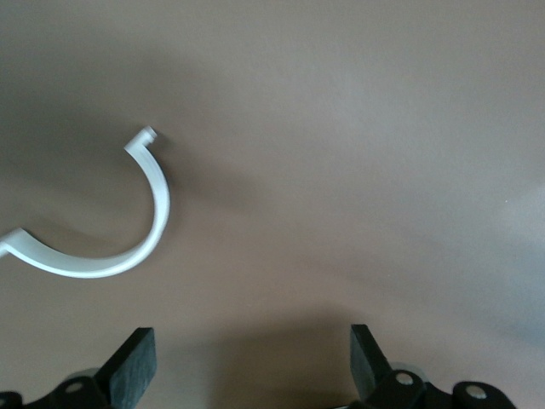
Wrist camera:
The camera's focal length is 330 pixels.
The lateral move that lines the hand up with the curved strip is 245 millimeters to the left.
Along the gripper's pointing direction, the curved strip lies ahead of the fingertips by 162 millimeters.
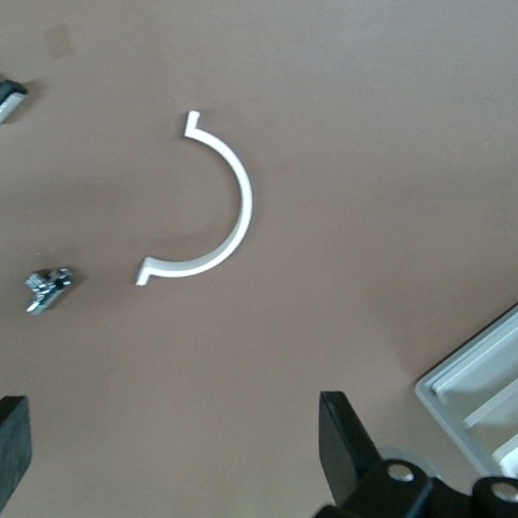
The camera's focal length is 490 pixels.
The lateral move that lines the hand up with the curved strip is 45 millimeters to the left.
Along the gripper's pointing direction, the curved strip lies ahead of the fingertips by 373 millimeters.
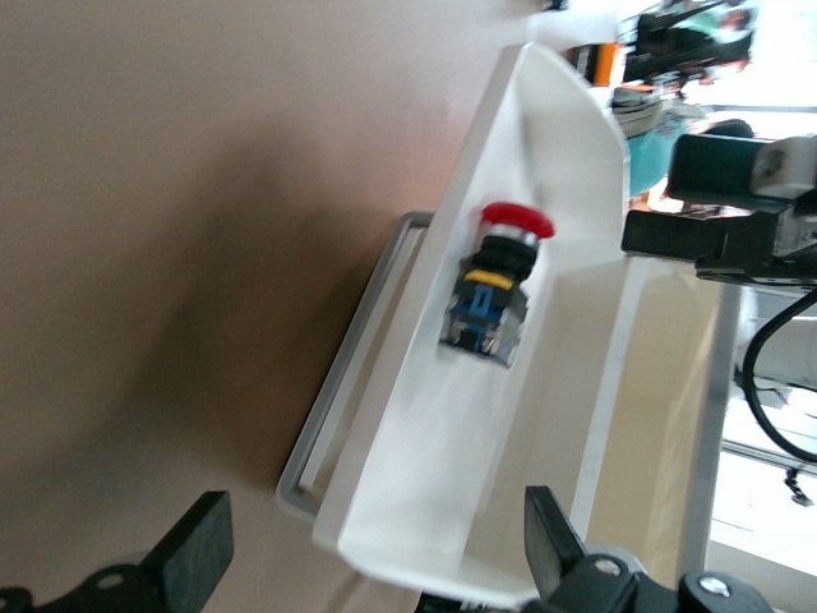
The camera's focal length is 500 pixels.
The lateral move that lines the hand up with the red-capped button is 67 millimeters to the right.
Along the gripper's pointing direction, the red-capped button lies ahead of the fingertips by 141 millimeters.
